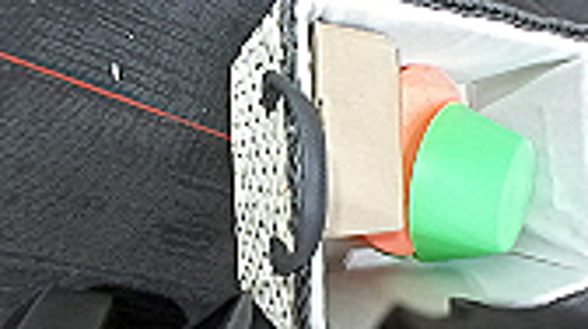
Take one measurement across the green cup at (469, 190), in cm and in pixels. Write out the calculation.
Real span ≈ 15.8 cm
Opposite edges: (451, 257), (489, 122)
Span in pixels = √((489 − 451)² + (257 − 122)²) = 140 px
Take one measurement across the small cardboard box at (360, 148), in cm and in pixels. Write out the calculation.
Real span ≈ 16.7 cm
Opposite edges: (353, 31), (366, 233)
Span in pixels = √((366 − 353)² + (233 − 31)²) = 202 px
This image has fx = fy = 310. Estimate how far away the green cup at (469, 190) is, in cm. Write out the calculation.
Depth = focal length × real span / span in pixels = 310 × 15.8 / 140 = 35.0 cm
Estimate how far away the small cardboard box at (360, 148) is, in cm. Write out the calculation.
Depth = focal length × real span / span in pixels = 310 × 16.7 / 202 = 25.6 cm
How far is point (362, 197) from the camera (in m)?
0.256
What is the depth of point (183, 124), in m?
0.351
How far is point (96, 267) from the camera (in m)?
0.315
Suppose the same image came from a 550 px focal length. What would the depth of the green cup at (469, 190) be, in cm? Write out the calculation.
Depth = focal length × real span / span in pixels = 550 × 15.8 / 140 = 62.1 cm
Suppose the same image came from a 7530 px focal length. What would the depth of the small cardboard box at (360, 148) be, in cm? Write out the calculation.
Depth = focal length × real span / span in pixels = 7530 × 16.7 / 202 = 622.5 cm
